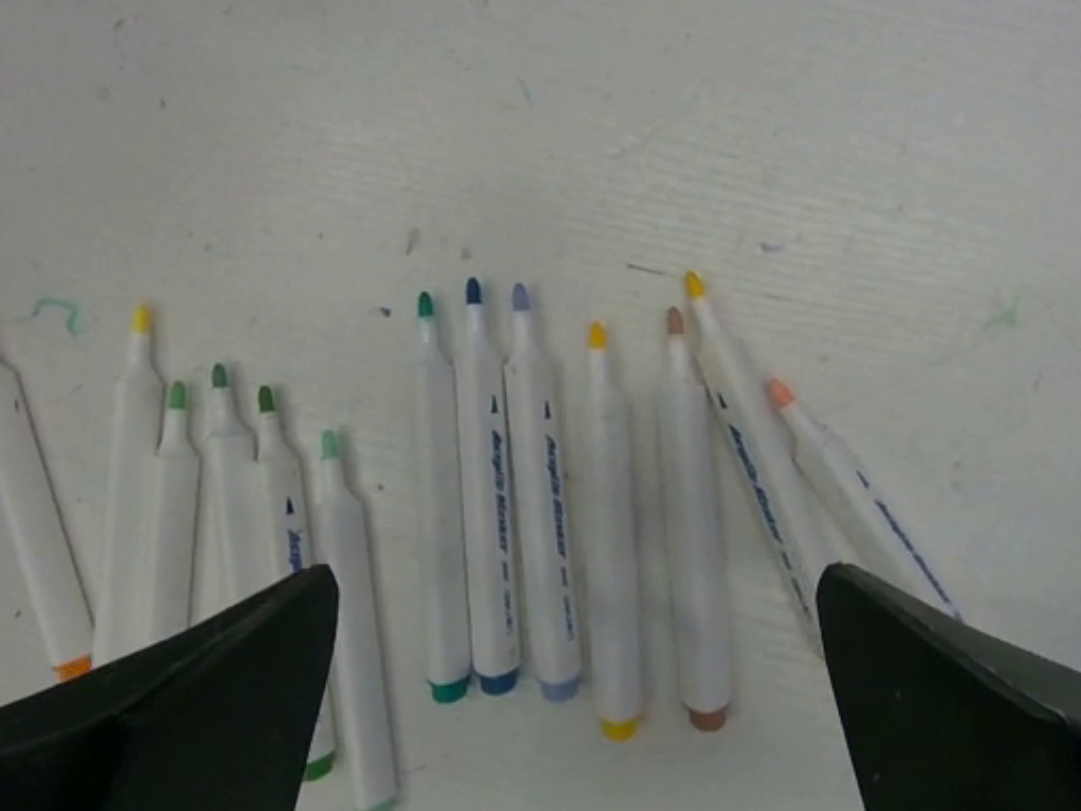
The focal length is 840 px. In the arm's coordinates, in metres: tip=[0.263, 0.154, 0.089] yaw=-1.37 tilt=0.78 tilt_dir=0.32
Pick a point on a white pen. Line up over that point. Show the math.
White pen: pixel (530, 388)
Going straight down, the gripper lands at: (612, 486)
Error right in the image ≈ -0.022 m
Error up in the image ≈ 0.027 m
Image right, in the arm's axes = (cos(yaw), sin(yaw)) = (cos(-1.37), sin(-1.37)) = (0.199, -0.980)
Image up, in the arm's axes = (-sin(yaw), cos(yaw)) = (0.980, 0.199)
Move = error right × image right + error up × image up = -0.022 × (0.199, -0.980) + 0.027 × (0.980, 0.199) = (0.022, 0.027) m
Target = tip + move = (0.263, 0.154) + (0.022, 0.027) = (0.285, 0.181) m
Distance to move = √(0.022² + 0.027²) = 0.035 m
Lined up already (within 0.02 m)? 0.035 ≥ 0.02, so no
